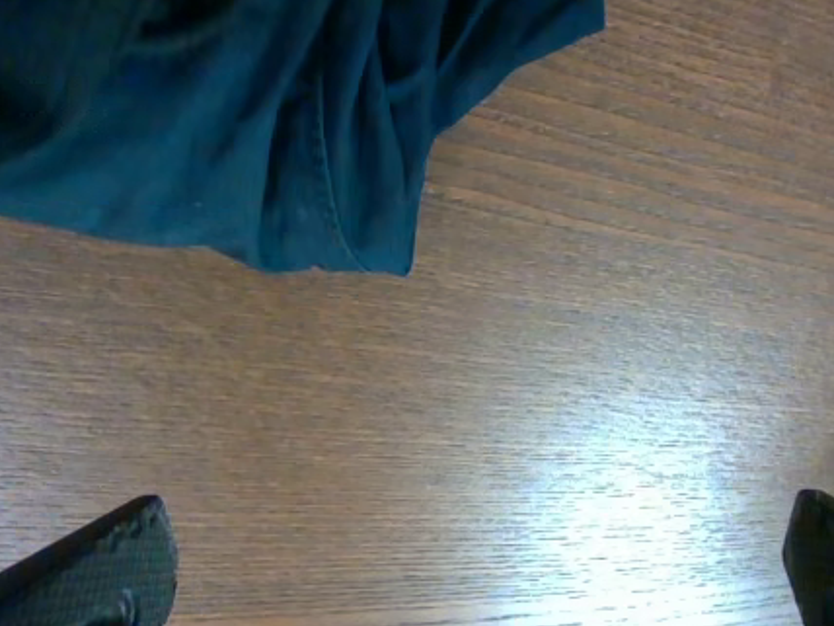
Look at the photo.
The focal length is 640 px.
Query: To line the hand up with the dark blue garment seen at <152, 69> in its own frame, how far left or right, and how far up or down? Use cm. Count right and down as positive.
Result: [-6.2, -6.0]
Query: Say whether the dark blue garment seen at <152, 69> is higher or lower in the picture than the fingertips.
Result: higher
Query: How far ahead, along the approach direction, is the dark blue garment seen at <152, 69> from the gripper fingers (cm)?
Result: 5.4
